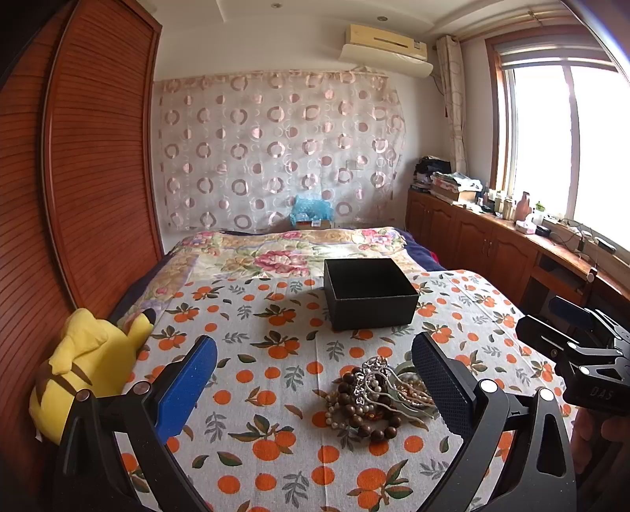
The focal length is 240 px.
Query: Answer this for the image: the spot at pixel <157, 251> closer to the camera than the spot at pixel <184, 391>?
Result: nope
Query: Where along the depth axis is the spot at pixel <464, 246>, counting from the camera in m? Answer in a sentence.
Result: From the lens, the spot at pixel <464, 246> is about 1.55 meters away.
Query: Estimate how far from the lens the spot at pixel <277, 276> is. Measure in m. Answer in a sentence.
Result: From where the picture was taken, the spot at pixel <277, 276> is about 1.07 meters away.
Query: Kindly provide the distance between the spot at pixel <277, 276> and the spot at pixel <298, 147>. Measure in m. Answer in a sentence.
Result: The actual distance between the spot at pixel <277, 276> and the spot at pixel <298, 147> is close to 1.39 meters.
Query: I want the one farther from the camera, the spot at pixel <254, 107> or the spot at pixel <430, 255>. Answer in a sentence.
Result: In this photo, of the spot at pixel <254, 107> and the spot at pixel <430, 255>, the more distant one is the spot at pixel <254, 107>.
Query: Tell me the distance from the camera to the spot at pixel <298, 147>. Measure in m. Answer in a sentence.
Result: The depth at the spot at pixel <298, 147> is 1.93 meters.
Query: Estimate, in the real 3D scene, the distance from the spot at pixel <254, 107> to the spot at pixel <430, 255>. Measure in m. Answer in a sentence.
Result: The spot at pixel <430, 255> lies at a distance from the spot at pixel <254, 107> of about 1.81 meters.
